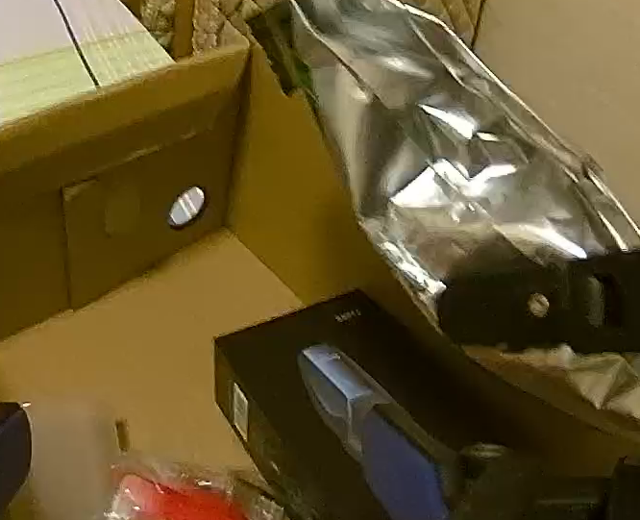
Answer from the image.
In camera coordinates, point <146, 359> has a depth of 35 centimetres.
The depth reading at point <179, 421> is 33 centimetres.
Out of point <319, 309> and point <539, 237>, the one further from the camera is point <319, 309>.
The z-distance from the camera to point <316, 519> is 28 centimetres.
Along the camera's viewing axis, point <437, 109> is 19 centimetres out.
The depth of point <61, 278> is 34 centimetres.
